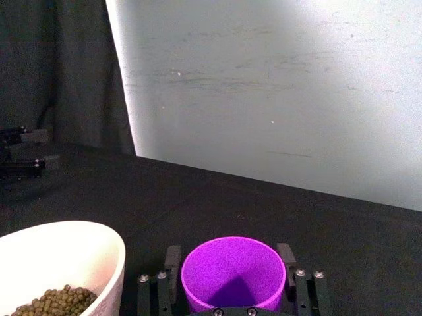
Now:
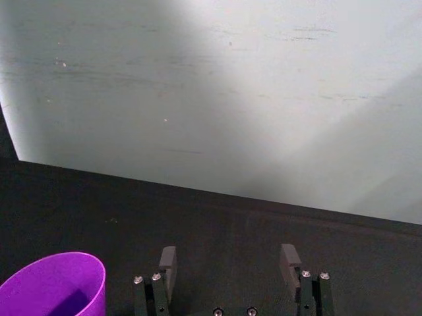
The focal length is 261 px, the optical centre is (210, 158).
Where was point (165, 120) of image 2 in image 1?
[273, 122]
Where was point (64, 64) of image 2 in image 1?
[178, 73]
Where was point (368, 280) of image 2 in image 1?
out of view
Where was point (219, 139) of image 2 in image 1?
[332, 141]
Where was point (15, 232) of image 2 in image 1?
[154, 218]
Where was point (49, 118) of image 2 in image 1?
[162, 123]
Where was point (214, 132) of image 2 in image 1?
[327, 134]
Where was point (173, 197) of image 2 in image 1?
[296, 198]
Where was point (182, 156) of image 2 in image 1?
[289, 159]
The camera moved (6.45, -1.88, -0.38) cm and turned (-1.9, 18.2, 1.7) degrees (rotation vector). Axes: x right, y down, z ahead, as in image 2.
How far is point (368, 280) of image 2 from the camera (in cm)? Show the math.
Same point in image 1: out of view, so can't triangulate
Depth by eye ≈ 29.1 cm
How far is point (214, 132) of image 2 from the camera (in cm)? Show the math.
Same point in image 1: (327, 134)
Lens distortion: small
Without the rotation = (327, 134) rotated by (1.9, -18.2, -1.7) degrees = (237, 125)
Disparity in x = 237 - 214 = 23 px
Pixels from centre = 237 - 210 = 27 px
Depth = (focal length × move right - pixels from centre × move ahead) / disparity = (261 × 6.45 - 27 × (-0.38)) / 23 = (1683.45 - (-10.26)) / 23 = 1693.71 / 23 = 73.6 cm
